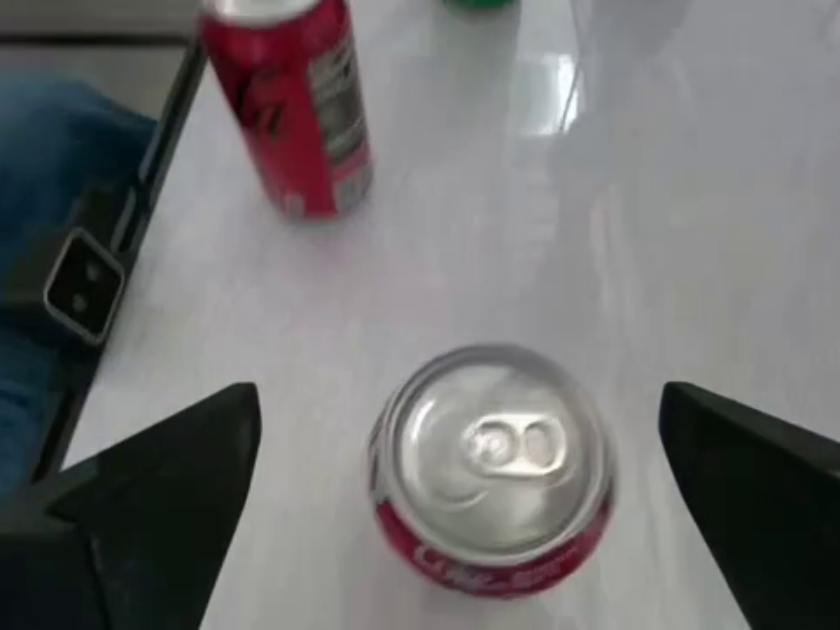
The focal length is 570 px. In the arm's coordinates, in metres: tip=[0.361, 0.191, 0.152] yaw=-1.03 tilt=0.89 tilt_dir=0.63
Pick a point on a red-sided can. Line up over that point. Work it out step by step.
Red-sided can: pixel (492, 471)
Spot straight below the gripper: (472, 458)
Error right in the image ~ 0.005 m
Error up in the image ~ -0.003 m
Image right, in the arm's axes = (cos(yaw), sin(yaw)) = (cos(-1.03), sin(-1.03)) = (0.515, -0.857)
Image up, in the arm's axes = (-sin(yaw), cos(yaw)) = (0.857, 0.515)
Move = error right * image right + error up * image up = 0.005 * (0.515, -0.857) + (-0.003) * (0.857, 0.515) = (0.000, -0.006) m
Goal = tip + move = (0.361, 0.191) + (0.000, -0.006) = (0.361, 0.185) m
Distance to move = sqrt(0.000**2 + (-0.006)**2) = 0.006 m
Already lined up (within 0.02 m)? 0.006 < 0.02, so yes
